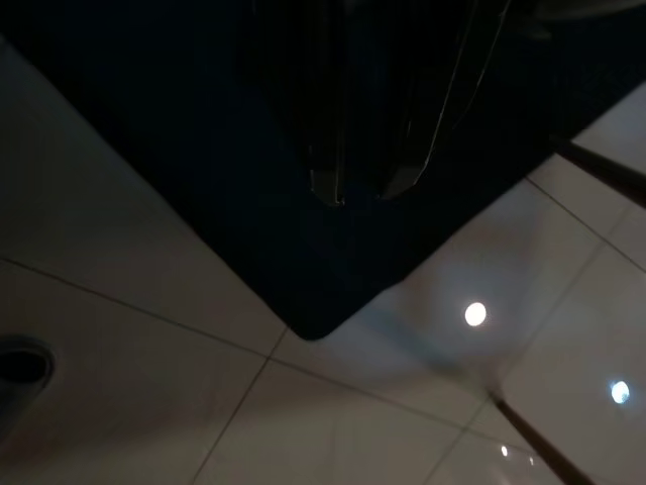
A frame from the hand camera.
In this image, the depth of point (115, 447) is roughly 0.866 m.
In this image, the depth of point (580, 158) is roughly 0.727 m.
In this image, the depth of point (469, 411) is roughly 1.040 m.
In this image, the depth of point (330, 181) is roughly 0.090 m.
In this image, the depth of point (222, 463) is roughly 0.923 m.
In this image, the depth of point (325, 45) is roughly 0.063 m.
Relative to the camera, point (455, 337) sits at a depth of 0.942 m.
